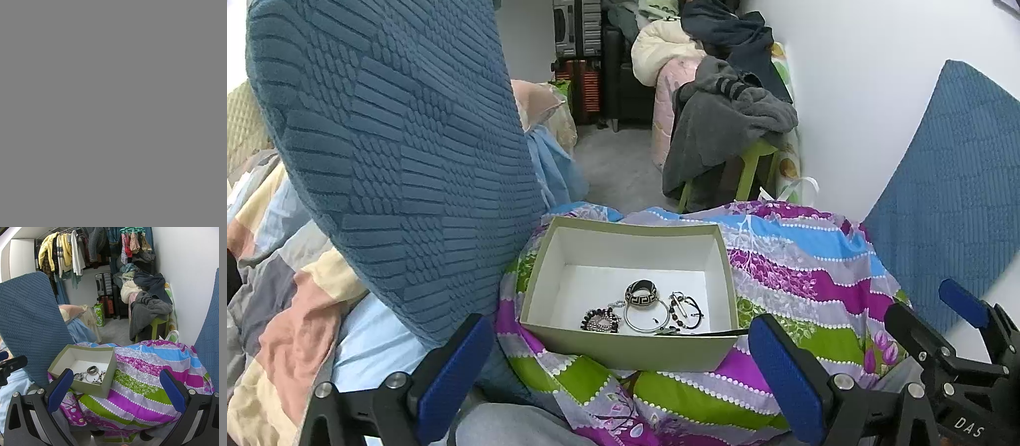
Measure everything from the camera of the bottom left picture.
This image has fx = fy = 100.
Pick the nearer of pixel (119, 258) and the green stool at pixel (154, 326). The green stool at pixel (154, 326)
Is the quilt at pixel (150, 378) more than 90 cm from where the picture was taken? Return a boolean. False
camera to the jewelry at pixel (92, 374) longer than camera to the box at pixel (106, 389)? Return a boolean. True
